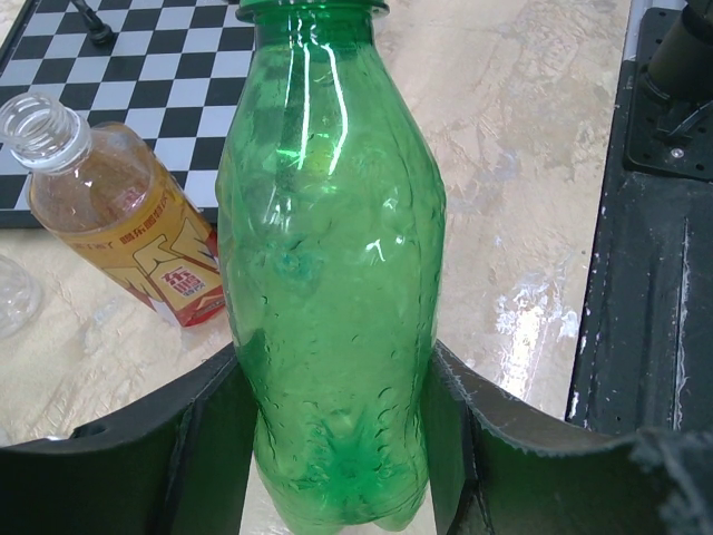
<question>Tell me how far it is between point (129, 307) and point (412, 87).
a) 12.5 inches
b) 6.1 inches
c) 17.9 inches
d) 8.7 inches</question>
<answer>a)</answer>
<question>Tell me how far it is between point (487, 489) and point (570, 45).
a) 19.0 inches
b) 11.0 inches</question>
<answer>a)</answer>
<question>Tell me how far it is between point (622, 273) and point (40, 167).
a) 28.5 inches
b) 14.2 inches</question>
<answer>b)</answer>
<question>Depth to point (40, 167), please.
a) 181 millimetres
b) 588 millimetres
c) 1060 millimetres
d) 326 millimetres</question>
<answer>a)</answer>
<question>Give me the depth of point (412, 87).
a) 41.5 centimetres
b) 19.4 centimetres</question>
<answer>a)</answer>
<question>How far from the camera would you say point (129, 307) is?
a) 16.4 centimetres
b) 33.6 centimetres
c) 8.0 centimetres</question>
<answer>b)</answer>
